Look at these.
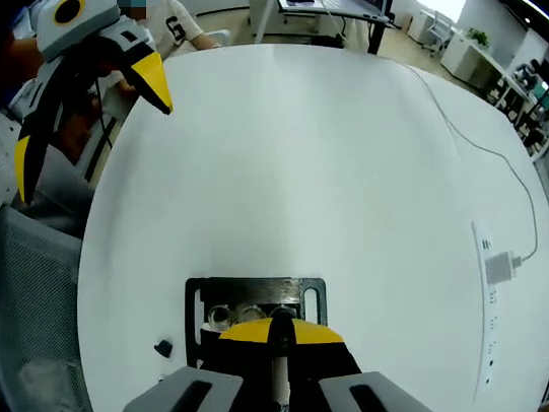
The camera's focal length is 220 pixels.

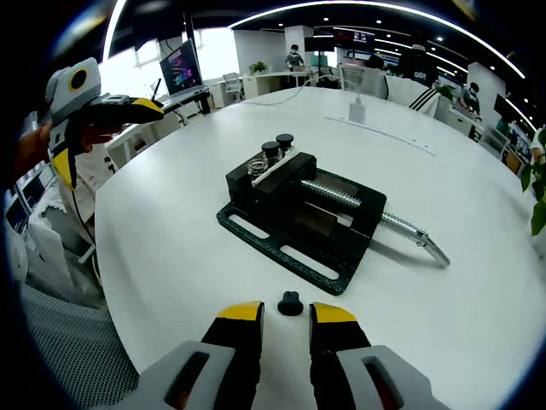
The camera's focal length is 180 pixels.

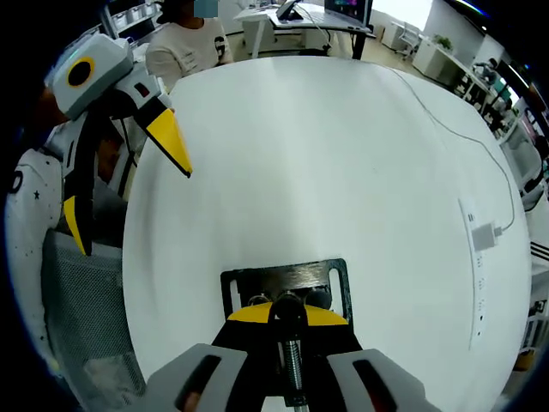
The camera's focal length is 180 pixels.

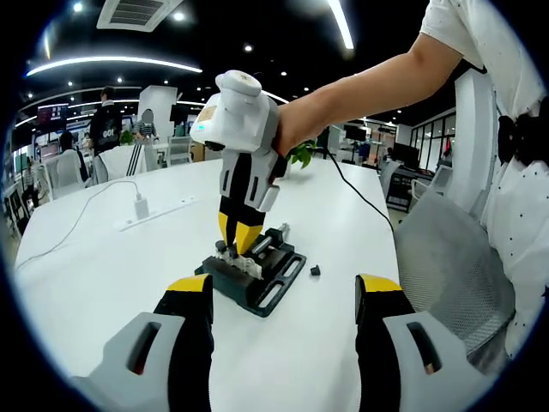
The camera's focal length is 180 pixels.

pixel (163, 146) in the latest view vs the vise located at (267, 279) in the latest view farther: pixel (163, 146) in the latest view
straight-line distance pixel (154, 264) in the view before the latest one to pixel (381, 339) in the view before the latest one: 30.6 cm
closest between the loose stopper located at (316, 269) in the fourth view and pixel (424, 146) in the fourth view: the loose stopper located at (316, 269) in the fourth view
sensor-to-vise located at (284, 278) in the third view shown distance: 14.7 cm
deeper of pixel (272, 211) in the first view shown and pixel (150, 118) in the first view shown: pixel (150, 118) in the first view shown
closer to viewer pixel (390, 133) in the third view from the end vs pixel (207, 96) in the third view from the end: pixel (390, 133) in the third view from the end
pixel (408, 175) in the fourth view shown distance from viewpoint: 236.1 cm
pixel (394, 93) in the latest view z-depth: 16.1 cm
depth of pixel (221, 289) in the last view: 22.4 cm
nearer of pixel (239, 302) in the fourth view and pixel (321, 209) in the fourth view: pixel (239, 302) in the fourth view
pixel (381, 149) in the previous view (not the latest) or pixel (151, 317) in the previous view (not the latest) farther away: pixel (381, 149) in the previous view (not the latest)
